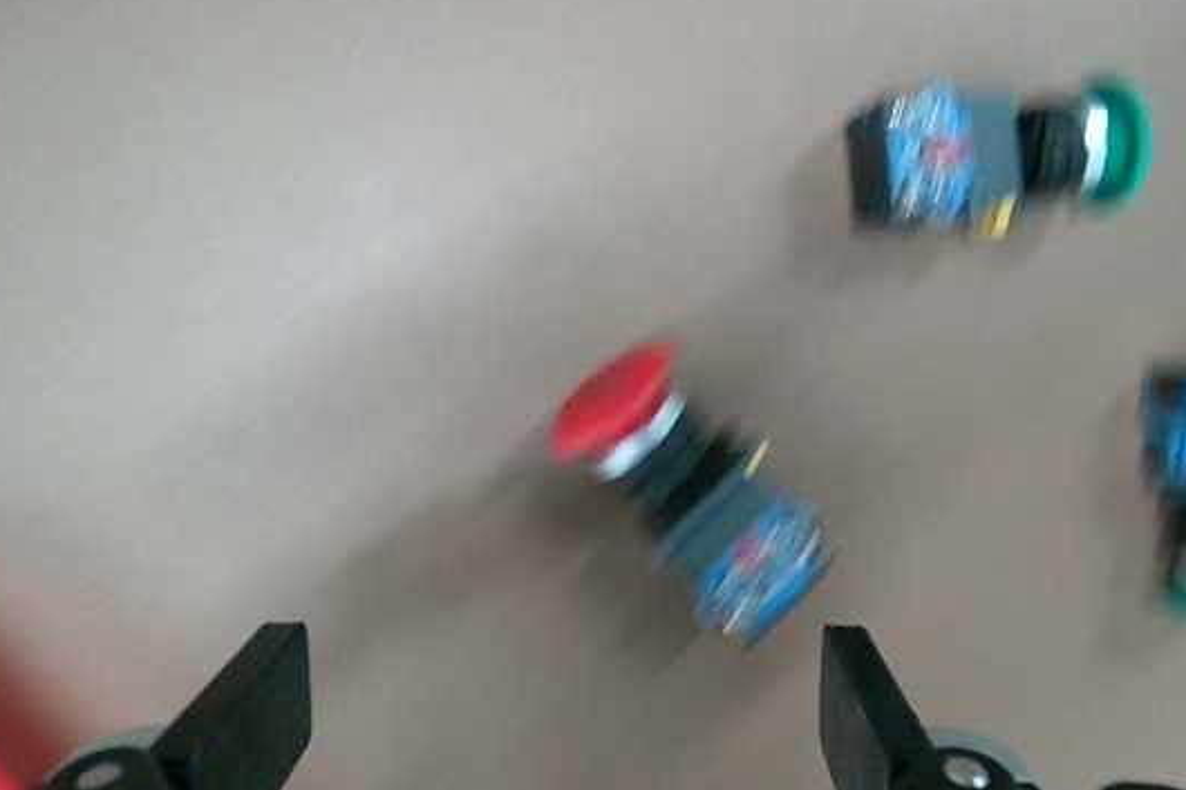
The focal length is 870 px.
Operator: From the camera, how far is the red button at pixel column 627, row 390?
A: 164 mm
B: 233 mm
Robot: B: 233 mm
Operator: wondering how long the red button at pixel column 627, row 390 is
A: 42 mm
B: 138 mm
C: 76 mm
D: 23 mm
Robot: A: 42 mm
